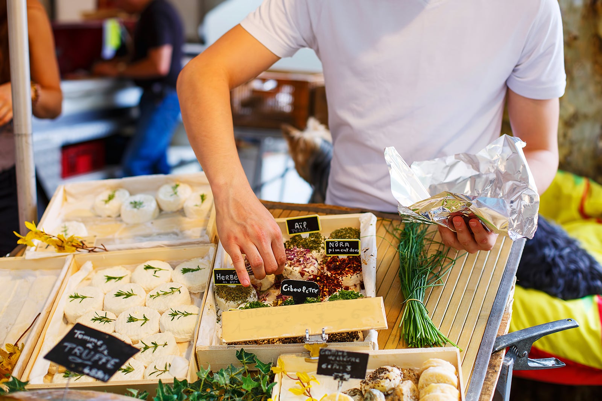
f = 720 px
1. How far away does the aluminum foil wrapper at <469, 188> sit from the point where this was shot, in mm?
1093 millimeters
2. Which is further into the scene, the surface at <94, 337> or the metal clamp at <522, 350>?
the metal clamp at <522, 350>
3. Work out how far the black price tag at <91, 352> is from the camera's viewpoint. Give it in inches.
35.4 inches
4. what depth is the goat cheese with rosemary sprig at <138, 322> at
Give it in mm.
1071 millimeters
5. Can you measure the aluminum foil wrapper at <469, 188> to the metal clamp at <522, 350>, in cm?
26.2 centimeters
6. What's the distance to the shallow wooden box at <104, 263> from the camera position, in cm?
120.1 centimeters
